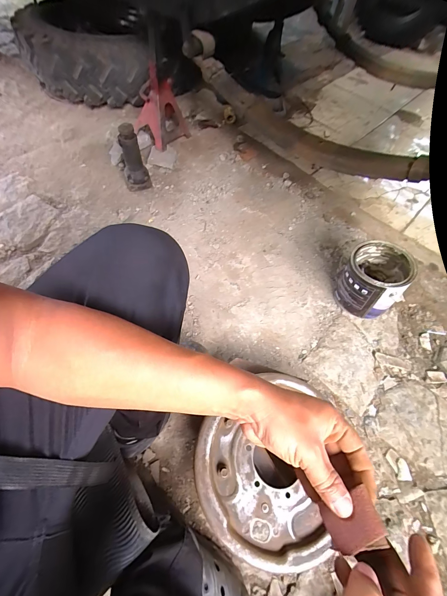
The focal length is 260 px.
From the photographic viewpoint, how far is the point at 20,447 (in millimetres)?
257

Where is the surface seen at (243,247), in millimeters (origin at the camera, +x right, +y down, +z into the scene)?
(62, -158, 830)

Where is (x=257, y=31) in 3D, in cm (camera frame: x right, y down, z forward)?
(15.0, -116.8, 115.1)

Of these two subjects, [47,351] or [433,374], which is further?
[433,374]

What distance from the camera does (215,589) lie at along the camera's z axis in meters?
0.424

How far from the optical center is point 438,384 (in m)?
0.657

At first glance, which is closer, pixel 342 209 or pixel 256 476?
pixel 256 476

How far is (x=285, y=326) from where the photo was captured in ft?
2.357

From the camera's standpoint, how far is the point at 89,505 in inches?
14.93

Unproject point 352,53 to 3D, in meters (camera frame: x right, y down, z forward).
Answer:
(0.436, -0.827, 0.890)

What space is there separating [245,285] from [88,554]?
2.050 feet

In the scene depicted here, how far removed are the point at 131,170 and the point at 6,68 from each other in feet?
2.597

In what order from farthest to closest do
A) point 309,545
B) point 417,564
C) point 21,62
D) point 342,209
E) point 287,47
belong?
point 287,47 → point 21,62 → point 342,209 → point 309,545 → point 417,564

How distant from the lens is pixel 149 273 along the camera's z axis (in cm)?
27.6

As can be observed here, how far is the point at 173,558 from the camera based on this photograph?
0.382 m

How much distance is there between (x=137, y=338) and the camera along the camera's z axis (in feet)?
0.793

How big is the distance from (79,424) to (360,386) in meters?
0.603

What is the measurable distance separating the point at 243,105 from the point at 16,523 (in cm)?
87.7

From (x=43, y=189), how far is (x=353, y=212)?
1.042m

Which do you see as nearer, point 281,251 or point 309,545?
point 309,545

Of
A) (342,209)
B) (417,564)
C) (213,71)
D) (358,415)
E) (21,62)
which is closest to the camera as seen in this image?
(417,564)

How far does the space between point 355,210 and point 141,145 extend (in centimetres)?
79.6

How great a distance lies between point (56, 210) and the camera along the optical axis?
0.838 metres
